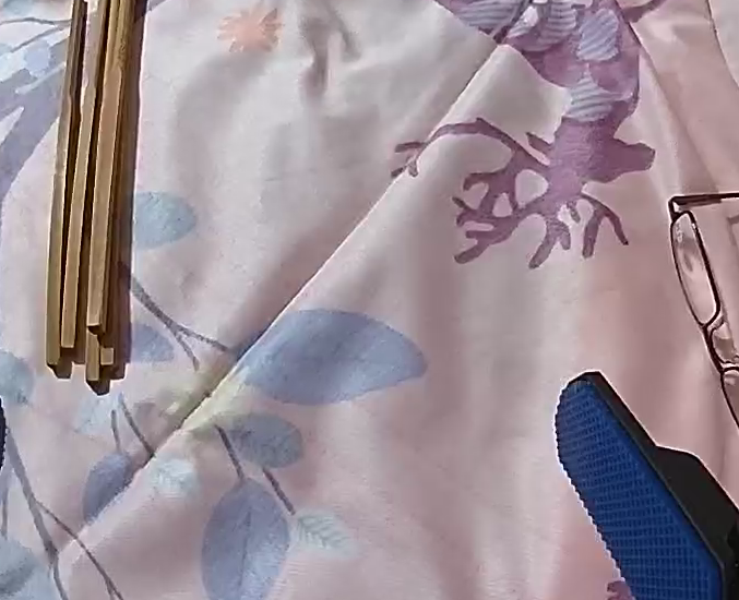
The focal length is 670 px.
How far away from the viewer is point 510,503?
0.224 metres

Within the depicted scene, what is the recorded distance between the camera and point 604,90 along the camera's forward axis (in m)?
0.293

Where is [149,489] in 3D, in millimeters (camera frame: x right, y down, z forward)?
(-74, 68, 218)

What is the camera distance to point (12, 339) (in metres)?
0.234

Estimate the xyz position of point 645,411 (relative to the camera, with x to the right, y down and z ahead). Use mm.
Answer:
(104, 45, 237)

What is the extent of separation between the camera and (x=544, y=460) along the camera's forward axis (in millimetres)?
230

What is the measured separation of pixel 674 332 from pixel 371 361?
12.1 centimetres

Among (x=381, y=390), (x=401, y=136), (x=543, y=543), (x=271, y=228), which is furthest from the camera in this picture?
(x=401, y=136)

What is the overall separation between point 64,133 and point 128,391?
0.122m

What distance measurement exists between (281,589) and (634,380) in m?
0.147

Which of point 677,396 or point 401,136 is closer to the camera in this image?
point 677,396

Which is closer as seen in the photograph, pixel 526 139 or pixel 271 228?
pixel 271 228

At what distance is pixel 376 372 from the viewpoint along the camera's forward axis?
0.241m

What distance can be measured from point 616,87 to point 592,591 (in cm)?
21.9

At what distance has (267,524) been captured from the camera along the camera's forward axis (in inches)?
8.56

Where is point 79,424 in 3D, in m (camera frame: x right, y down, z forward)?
(-0.103, 0.048, 0.225)

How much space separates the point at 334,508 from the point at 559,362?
9.7 centimetres

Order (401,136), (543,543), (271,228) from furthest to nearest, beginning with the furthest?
(401,136), (271,228), (543,543)

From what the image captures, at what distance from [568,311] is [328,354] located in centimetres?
9.4

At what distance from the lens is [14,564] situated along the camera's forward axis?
0.201 meters

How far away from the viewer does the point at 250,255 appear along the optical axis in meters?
0.255

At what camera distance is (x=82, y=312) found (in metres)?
0.242

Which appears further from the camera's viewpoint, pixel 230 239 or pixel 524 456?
pixel 230 239
